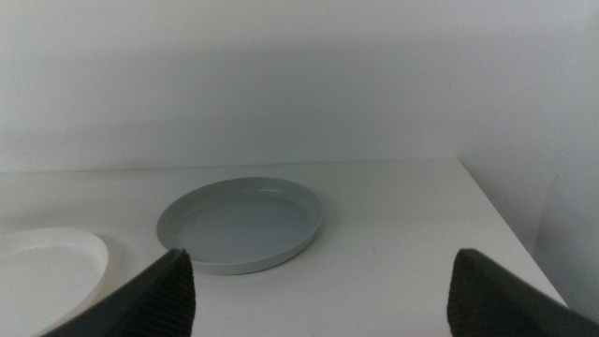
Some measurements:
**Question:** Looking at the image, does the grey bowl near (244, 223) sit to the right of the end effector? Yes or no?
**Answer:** no

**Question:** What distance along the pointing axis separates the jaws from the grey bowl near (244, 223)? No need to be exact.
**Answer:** 34 cm

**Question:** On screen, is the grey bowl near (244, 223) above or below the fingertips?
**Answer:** above

